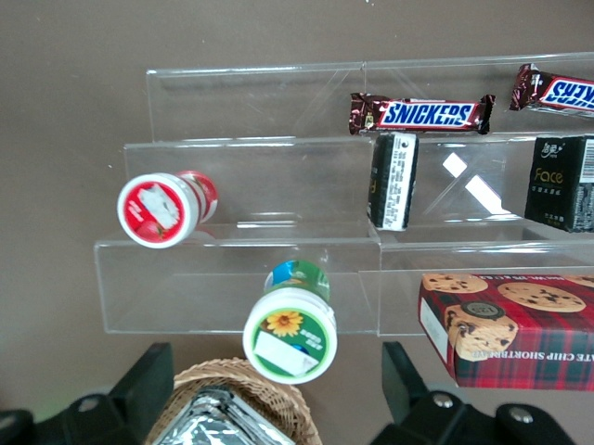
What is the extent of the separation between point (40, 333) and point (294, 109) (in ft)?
1.451

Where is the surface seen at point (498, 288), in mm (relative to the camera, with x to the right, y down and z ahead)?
(137, 46, 246)

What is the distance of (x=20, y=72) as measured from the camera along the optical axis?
16.11 inches

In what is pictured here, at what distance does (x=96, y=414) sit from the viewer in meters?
0.092

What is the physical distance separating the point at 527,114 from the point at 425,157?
12.0 centimetres

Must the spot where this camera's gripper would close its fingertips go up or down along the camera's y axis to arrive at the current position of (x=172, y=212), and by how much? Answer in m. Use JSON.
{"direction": "up", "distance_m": 0.061}

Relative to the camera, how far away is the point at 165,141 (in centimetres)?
41.7

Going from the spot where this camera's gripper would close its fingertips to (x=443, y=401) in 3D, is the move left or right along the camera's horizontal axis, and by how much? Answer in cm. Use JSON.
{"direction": "right", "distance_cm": 4.7}

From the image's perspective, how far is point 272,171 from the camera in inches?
16.48

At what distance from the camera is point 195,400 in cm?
39.2

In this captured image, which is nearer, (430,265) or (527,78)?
(430,265)

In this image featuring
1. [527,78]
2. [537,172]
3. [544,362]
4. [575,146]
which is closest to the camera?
[544,362]

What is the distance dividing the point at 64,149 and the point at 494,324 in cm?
47.5

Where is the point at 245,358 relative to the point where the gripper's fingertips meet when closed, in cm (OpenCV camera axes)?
(-6.3, 12.3, 30.9)

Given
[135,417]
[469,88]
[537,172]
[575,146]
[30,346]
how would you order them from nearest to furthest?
[135,417], [575,146], [537,172], [469,88], [30,346]

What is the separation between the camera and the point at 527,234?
31.9 centimetres

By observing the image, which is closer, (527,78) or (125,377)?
(125,377)

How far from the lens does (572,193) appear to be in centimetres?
27.0

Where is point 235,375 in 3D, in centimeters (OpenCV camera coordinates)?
(-7.5, 17.4, 40.4)

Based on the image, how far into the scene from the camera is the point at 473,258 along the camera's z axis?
0.278 m

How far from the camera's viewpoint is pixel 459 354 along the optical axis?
203 millimetres

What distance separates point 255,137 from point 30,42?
0.277 m

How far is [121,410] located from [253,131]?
34.7cm

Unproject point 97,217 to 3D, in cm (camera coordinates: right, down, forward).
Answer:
(-25.1, -0.7, 43.8)

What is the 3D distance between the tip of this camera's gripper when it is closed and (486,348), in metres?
0.125

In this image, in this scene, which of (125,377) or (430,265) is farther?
(430,265)

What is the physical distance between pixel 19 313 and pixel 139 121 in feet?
0.999
